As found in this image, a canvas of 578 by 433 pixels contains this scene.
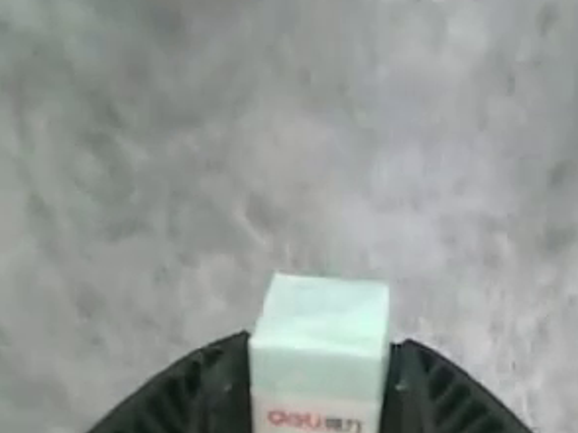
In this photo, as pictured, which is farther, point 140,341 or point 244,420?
point 140,341

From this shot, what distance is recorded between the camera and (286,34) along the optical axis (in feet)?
0.704

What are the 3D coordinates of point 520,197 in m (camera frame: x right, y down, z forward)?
(0.058, -0.005, 0.220)

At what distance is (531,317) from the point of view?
0.228 meters

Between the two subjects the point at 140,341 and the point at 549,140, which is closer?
the point at 549,140

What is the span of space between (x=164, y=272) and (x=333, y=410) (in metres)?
0.120

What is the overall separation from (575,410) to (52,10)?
0.168m

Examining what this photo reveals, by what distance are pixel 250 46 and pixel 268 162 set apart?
0.029m

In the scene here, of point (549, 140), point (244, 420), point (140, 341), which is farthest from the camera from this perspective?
point (140, 341)

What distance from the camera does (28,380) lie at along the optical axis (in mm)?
248

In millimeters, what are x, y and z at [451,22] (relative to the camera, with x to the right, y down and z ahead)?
(39, -46, 209)

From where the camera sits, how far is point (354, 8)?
21.1cm

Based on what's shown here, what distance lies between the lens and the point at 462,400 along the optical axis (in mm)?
117

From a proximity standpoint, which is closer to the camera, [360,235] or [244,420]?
[244,420]

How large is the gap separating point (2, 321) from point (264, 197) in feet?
0.256

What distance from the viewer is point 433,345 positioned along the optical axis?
0.233 meters

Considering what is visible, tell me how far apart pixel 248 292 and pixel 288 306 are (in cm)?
10.6

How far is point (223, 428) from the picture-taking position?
0.114m

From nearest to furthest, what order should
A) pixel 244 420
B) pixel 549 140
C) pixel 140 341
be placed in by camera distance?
1. pixel 244 420
2. pixel 549 140
3. pixel 140 341

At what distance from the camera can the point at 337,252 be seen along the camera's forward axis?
0.229 m

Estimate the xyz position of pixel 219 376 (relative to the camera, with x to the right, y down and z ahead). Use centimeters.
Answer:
(-0.9, 2.1, 11.9)

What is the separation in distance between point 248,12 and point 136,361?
0.097 m

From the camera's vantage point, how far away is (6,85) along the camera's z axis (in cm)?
22.6
